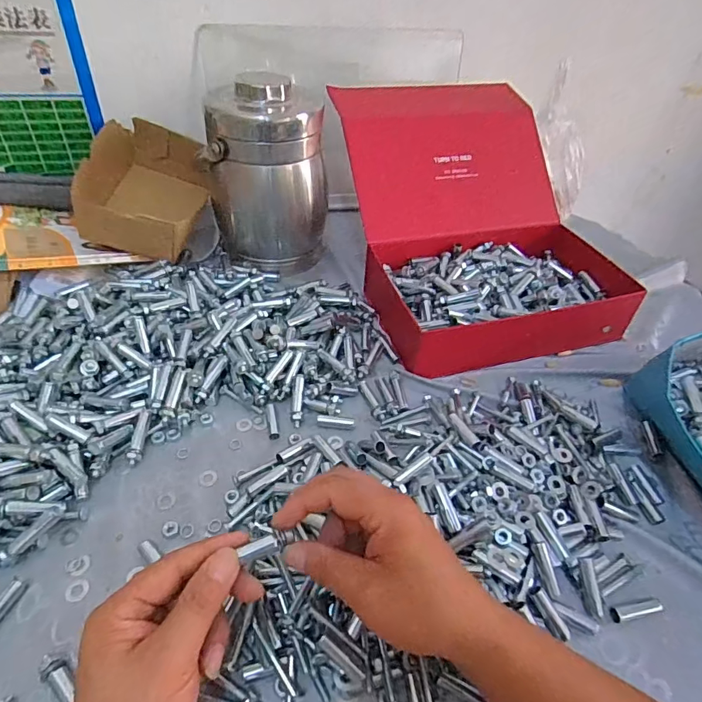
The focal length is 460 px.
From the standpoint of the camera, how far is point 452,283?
0.56 m

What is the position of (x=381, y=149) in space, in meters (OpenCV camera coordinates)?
(0.042, -0.276, 0.625)

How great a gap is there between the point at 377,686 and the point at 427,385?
290mm

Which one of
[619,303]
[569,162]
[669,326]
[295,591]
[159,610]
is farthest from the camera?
[569,162]

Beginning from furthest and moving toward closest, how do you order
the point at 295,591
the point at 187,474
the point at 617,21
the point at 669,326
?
the point at 617,21 → the point at 669,326 → the point at 187,474 → the point at 295,591

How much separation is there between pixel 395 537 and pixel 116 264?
538mm

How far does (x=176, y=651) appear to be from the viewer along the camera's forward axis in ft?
0.78

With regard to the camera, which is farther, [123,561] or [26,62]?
[26,62]

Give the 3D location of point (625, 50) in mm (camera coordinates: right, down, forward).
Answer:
(535, -585, 890)

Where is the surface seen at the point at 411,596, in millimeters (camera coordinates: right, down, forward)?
(34, 138, 258)

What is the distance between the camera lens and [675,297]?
26.65 inches

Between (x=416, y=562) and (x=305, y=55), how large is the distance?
0.82 meters

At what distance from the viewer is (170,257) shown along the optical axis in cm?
61.6

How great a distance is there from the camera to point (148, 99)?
26.62 inches

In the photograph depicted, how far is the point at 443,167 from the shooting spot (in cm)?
63.4

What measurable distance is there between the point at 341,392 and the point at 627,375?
0.34m

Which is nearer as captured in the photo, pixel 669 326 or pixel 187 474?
pixel 187 474

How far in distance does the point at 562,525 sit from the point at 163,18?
77.7cm

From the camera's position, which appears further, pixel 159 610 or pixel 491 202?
pixel 491 202

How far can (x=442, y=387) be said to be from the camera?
1.694 feet

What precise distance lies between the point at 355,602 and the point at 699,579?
1.004 feet

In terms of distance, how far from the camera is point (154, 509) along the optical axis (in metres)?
0.40

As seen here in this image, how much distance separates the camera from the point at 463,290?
54.9 cm
